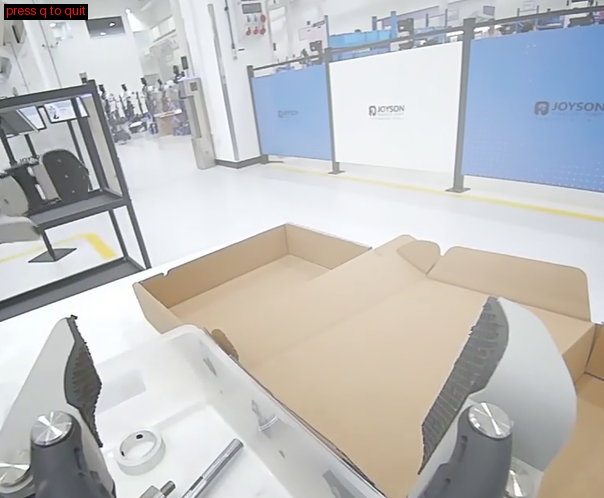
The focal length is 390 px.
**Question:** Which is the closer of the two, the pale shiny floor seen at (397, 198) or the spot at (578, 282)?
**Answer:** spot at (578, 282)

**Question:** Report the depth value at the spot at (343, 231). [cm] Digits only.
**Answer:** 279

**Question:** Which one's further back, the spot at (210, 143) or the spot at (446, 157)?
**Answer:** spot at (210, 143)

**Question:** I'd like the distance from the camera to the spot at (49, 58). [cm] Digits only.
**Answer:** 492

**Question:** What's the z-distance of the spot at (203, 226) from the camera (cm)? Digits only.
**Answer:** 319

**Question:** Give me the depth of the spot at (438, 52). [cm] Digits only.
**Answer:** 314

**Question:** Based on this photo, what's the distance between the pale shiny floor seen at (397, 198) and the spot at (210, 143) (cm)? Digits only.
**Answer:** 278

